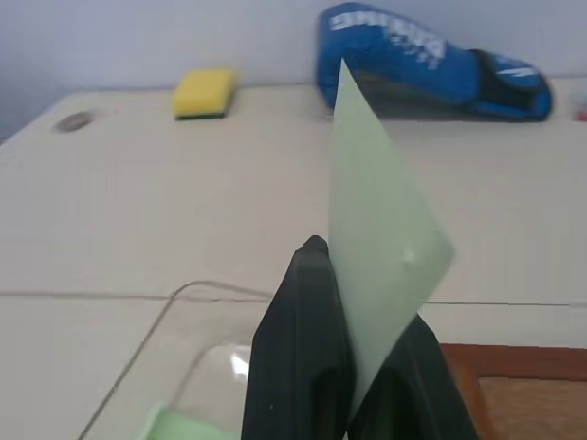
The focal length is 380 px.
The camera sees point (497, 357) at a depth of 20.2 cm.
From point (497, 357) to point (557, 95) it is 45.8 cm.
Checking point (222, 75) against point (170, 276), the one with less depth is point (170, 276).
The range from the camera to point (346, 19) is 43.4 cm.
